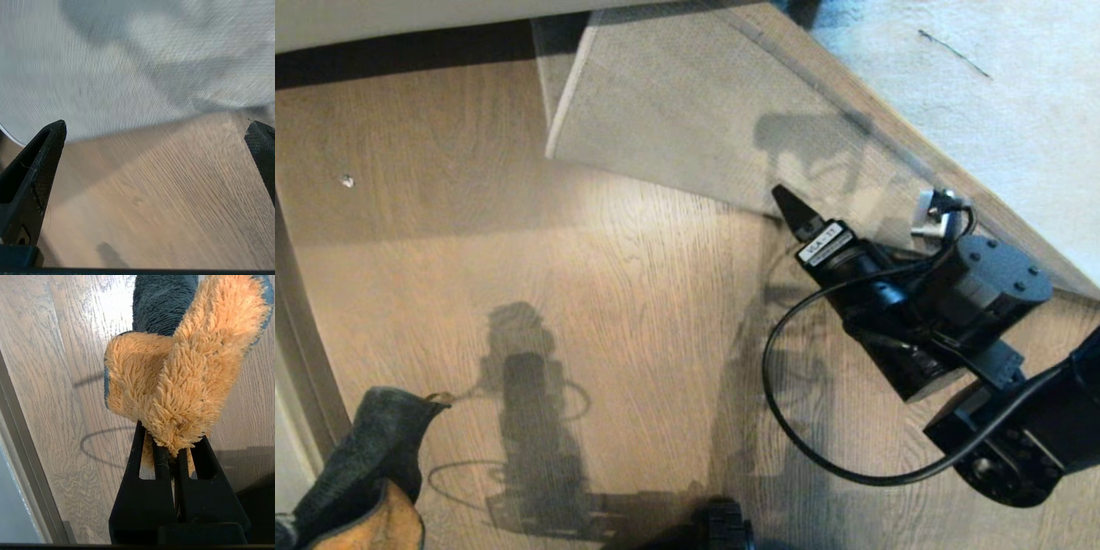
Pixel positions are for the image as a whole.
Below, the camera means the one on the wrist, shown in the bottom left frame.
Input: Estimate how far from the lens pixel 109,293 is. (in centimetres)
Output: 43.8 cm
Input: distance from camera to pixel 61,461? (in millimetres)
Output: 588 mm
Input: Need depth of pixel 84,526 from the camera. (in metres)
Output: 0.677 m
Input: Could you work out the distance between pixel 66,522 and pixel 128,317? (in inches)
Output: 21.4 in
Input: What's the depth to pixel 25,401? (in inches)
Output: 20.7 in
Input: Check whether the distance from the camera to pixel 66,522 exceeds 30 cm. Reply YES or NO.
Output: YES
